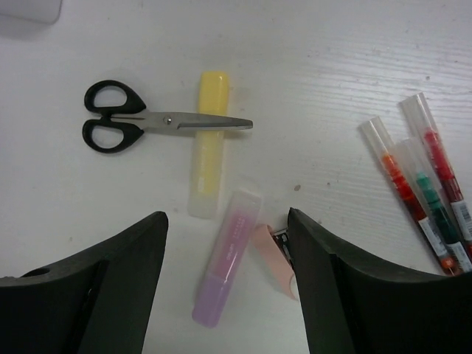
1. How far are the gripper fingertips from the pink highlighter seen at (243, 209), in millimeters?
Roughly 96 millimeters
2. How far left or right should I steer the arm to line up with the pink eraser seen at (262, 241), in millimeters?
26 millimeters to the right
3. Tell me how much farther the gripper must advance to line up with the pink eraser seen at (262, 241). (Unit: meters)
Roughly 0.030 meters
